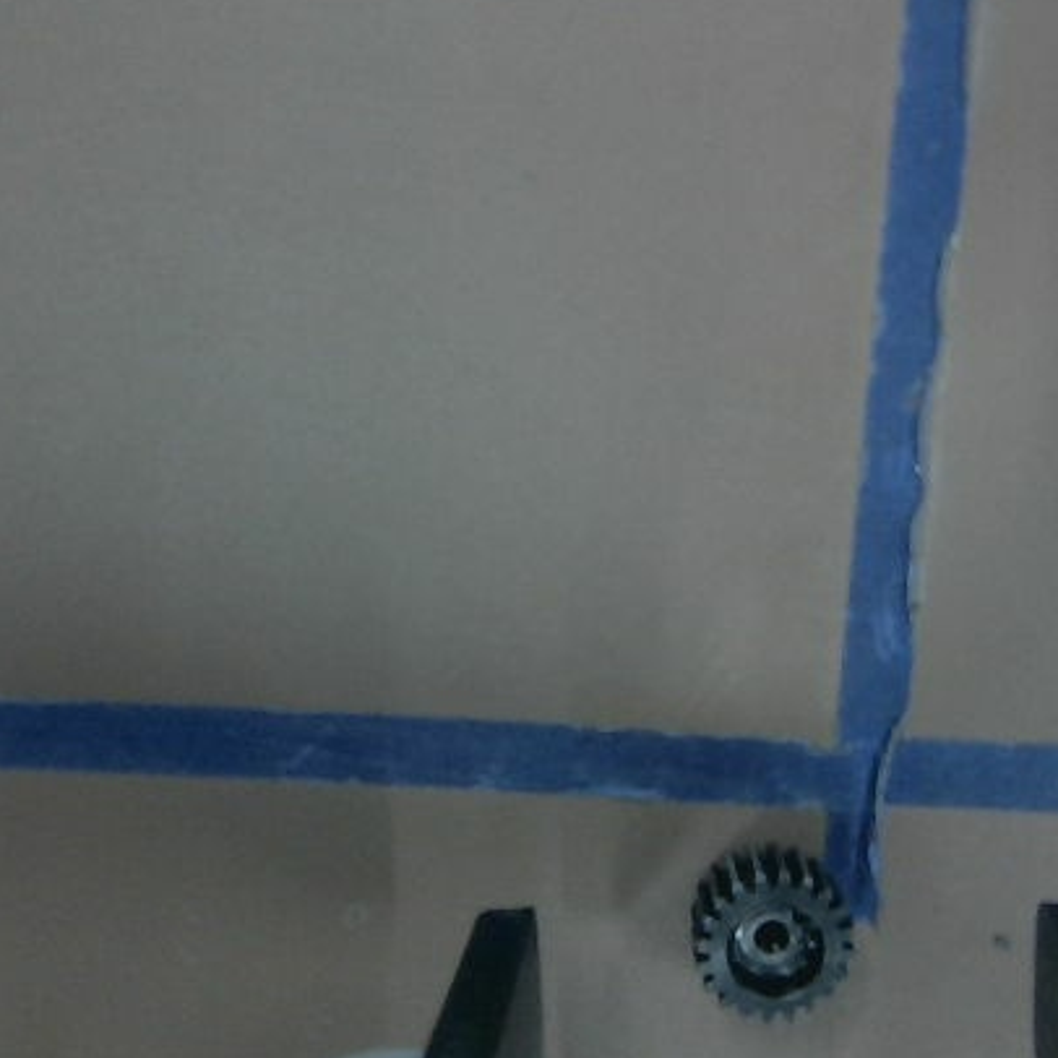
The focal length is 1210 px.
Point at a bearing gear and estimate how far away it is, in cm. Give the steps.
Position in the image: (772, 915)
Opposite edges: (766, 848), (778, 1012)
Span in pixels = sqrt((778 - 766)**2 + (1012 - 848)**2) = 164 px
True span ~ 2.2 cm
Distance from the camera = focal length * true span / span in pixels = 1210 * 2.2 / 164 = 16.2 cm
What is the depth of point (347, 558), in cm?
16.3
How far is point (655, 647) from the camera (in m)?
0.167
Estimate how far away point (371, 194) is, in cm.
15.7
